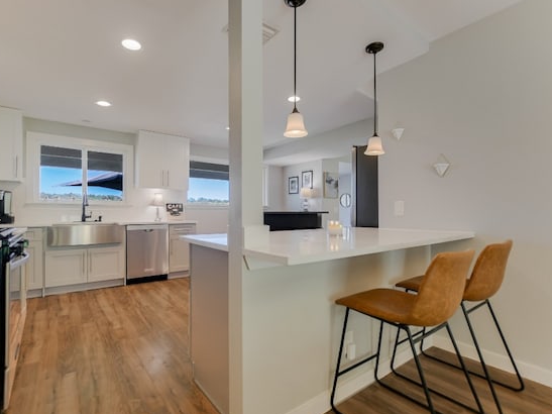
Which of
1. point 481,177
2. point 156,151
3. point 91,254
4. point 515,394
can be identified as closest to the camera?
point 515,394

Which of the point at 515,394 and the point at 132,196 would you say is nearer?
the point at 515,394

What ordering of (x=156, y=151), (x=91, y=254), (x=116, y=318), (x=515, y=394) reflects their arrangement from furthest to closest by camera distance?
(x=156, y=151)
(x=91, y=254)
(x=116, y=318)
(x=515, y=394)

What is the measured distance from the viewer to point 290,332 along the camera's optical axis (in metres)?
1.45

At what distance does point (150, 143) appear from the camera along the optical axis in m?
4.57

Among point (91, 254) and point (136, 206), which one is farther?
point (136, 206)

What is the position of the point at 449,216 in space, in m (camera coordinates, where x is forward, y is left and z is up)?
(2.30, -1.38, -0.08)

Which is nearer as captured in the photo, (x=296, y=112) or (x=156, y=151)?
(x=296, y=112)

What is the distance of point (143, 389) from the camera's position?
1.71 meters

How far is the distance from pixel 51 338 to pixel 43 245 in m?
1.72

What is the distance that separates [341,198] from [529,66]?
19.4 feet

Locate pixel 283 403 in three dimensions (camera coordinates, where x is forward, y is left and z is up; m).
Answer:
(1.42, -0.03, -1.01)

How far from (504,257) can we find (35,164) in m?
5.38

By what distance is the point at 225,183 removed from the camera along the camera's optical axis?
6.06 metres

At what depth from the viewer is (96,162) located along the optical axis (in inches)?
173

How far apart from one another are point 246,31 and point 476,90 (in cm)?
185

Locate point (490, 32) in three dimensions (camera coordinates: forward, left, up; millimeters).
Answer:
(2099, -1546, 1261)

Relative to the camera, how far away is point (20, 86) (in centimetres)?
279

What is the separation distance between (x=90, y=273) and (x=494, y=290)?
4.53 meters

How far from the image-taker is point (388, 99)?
2.69m

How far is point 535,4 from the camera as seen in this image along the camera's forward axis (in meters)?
1.93

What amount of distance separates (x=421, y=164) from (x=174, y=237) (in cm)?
373

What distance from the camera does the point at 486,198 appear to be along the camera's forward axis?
213 cm
